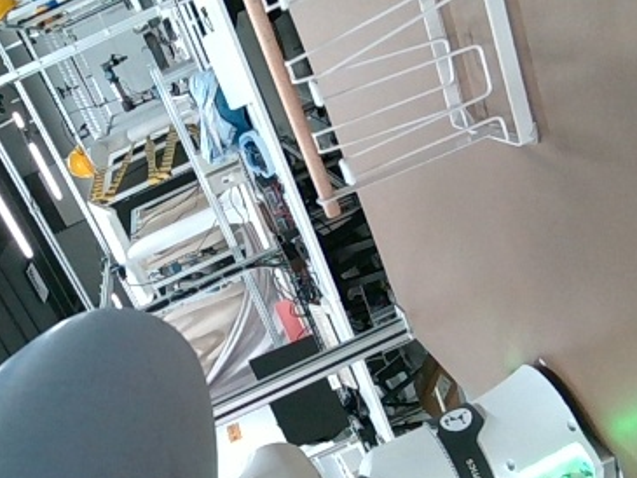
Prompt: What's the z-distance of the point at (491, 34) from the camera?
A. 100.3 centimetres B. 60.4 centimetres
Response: B. 60.4 centimetres

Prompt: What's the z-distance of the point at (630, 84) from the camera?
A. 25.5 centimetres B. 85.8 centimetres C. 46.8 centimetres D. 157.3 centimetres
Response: C. 46.8 centimetres

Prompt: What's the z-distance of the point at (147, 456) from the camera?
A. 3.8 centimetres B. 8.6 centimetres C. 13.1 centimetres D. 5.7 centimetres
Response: C. 13.1 centimetres

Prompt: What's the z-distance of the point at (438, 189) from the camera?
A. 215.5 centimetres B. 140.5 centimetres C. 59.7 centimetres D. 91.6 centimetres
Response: D. 91.6 centimetres

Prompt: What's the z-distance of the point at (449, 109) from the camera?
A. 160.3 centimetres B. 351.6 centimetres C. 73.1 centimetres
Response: C. 73.1 centimetres

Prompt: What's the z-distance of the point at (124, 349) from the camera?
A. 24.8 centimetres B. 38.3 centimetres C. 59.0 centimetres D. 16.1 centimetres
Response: D. 16.1 centimetres

